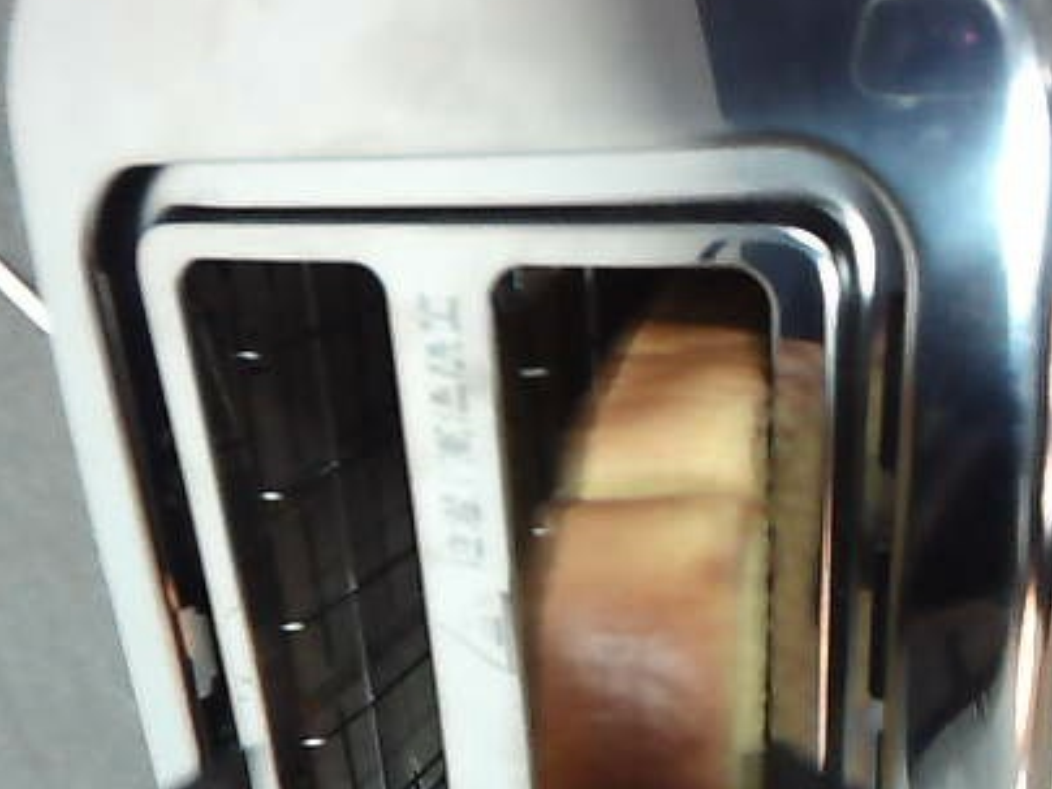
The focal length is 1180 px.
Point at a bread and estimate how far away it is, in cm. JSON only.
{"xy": [647, 652], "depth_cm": 10.2}
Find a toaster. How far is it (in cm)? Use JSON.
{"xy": [363, 178], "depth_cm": 15.3}
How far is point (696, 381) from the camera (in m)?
0.14
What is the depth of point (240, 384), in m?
0.19
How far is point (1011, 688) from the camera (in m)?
0.14
